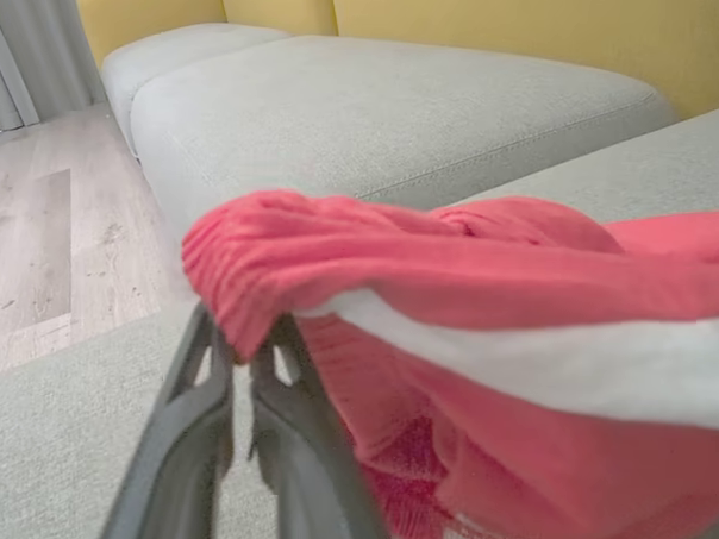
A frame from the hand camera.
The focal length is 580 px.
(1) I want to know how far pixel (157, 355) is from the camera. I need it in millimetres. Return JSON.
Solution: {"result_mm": 334}
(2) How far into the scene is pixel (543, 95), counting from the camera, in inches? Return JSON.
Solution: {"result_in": 28.7}
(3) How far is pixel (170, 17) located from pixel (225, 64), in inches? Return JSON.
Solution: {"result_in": 61.5}
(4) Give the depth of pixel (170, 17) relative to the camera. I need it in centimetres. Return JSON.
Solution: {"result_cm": 251.8}
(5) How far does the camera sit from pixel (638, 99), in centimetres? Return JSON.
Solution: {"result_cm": 74.5}
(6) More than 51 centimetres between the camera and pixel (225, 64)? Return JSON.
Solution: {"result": true}
